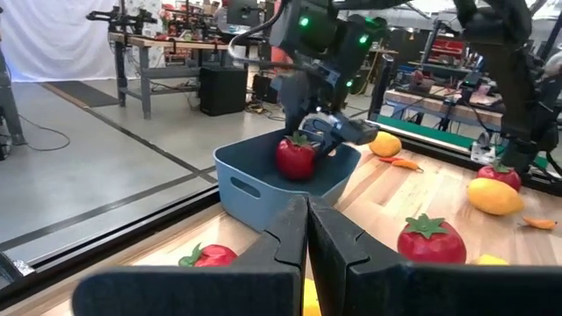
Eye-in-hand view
**Which way across the photo must the tomato at (430, 240) be dragged so that it reaches the blue bin at (258, 183)? Answer right or left.**
left

**To be placed on the tomato at (430, 240), does the blue bin at (258, 183) have to go down or up in the frame?**
down

**Picture the gripper moving 100 millimetres forward the way it points: would its fingertips end up past the blue bin at (258, 183)?**
No.

